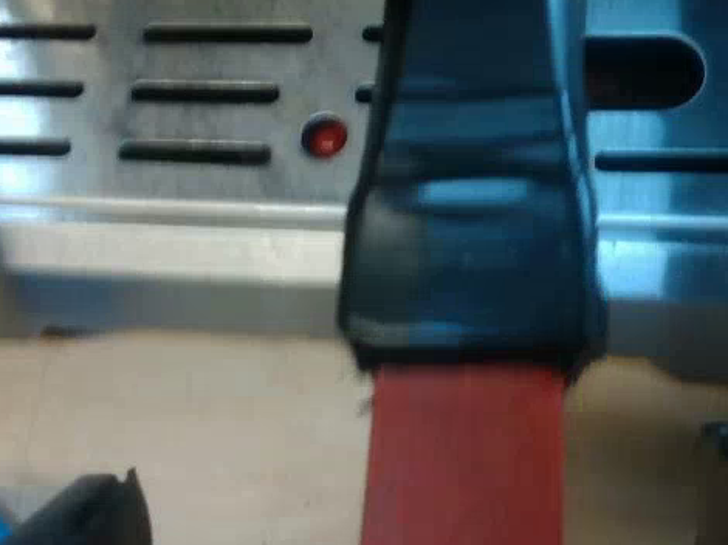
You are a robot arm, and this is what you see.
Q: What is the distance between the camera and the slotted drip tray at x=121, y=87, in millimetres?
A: Looks like 232mm.
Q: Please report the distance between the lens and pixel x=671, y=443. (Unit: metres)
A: Maybe 0.235m.
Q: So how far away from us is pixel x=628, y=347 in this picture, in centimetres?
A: I'd estimate 21.6cm.
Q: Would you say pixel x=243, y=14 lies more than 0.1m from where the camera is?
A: yes
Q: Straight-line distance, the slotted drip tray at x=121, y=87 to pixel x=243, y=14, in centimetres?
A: 3.4cm or so.
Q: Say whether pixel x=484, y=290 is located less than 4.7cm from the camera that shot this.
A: no
